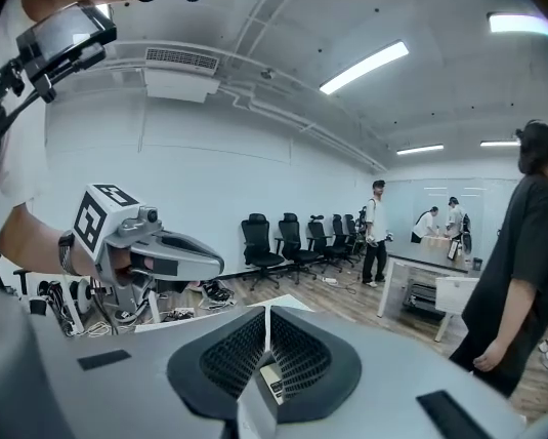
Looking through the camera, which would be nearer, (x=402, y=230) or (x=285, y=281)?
(x=285, y=281)

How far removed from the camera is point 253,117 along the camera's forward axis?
2690mm

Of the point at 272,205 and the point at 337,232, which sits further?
the point at 337,232

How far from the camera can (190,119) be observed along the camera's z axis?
210.5 centimetres

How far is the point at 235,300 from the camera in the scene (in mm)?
1903

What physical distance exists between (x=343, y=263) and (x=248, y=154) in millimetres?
3104

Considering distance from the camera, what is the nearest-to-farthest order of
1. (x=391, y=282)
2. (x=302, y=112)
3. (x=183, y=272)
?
1. (x=183, y=272)
2. (x=391, y=282)
3. (x=302, y=112)

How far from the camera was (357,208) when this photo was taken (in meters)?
4.450

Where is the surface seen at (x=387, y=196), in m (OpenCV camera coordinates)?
(3.818, -0.827, 4.646)

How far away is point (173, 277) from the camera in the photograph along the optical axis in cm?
14.4

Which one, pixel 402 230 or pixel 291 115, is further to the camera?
pixel 402 230

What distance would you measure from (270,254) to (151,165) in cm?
235.3

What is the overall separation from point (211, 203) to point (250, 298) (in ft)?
5.131

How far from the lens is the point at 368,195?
4.761 meters

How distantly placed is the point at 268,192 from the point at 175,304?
2.357m

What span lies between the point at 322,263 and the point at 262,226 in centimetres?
175.3

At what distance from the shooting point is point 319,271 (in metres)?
2.973

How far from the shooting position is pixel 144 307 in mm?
1397

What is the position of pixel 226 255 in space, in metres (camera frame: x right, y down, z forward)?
(-0.798, 0.613, 2.510)

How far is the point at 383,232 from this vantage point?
2.223m

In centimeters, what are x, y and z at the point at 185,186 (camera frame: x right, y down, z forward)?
(-132.9, -52.7, 214.9)

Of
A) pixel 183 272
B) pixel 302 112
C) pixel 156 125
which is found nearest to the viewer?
pixel 183 272

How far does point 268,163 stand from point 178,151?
157.2 centimetres
